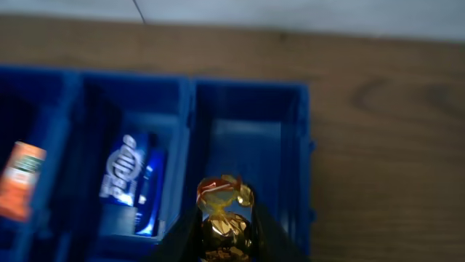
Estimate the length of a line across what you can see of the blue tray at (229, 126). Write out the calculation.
Physical span ≈ 20.1 cm
Edges: (43, 164), (309, 164)
Span in the image = 309 − 43 = 266 px
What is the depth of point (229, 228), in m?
0.077
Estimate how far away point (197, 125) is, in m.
0.206
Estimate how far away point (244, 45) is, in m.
0.308
